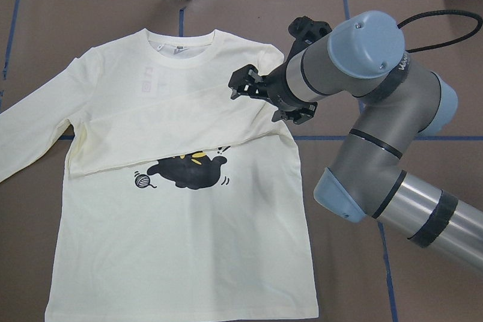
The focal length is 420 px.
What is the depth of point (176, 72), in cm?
94.7
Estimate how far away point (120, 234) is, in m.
0.822
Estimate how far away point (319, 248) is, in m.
0.820
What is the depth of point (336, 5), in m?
1.031
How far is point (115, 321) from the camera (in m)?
0.762
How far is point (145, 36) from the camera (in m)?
0.986
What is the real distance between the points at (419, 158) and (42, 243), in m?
0.795
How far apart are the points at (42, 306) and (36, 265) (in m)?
0.079
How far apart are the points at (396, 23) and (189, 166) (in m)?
0.480
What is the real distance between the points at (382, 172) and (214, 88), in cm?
48.5
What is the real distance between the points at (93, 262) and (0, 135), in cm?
34.7
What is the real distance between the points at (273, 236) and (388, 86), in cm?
38.3
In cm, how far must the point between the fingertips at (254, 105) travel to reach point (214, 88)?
17.9
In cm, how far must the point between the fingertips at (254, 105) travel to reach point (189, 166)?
18.7
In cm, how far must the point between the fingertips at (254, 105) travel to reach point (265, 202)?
19.5
